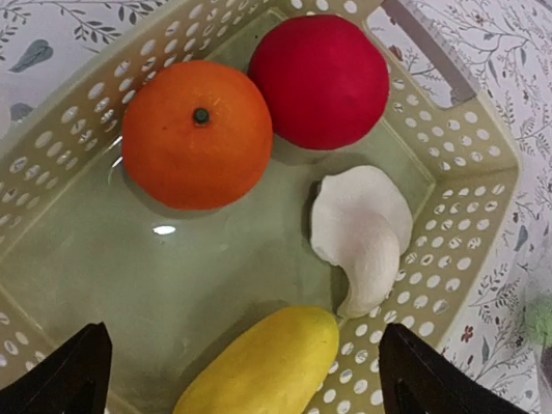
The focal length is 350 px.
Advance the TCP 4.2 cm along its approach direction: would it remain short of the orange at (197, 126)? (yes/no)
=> yes
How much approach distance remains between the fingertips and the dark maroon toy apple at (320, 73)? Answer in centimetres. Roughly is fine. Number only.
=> 10
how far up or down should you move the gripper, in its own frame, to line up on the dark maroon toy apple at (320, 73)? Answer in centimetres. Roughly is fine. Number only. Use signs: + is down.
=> -6
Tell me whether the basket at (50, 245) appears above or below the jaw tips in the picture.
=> above
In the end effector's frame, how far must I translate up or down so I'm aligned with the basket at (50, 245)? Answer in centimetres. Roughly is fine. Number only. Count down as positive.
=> 3
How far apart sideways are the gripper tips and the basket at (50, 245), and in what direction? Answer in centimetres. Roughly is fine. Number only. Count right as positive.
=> -11
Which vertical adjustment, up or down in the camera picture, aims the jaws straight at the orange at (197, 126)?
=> up
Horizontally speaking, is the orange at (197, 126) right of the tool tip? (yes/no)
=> no
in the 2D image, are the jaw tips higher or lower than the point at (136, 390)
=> higher
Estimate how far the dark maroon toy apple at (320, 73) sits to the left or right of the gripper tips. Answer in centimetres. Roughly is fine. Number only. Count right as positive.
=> 4
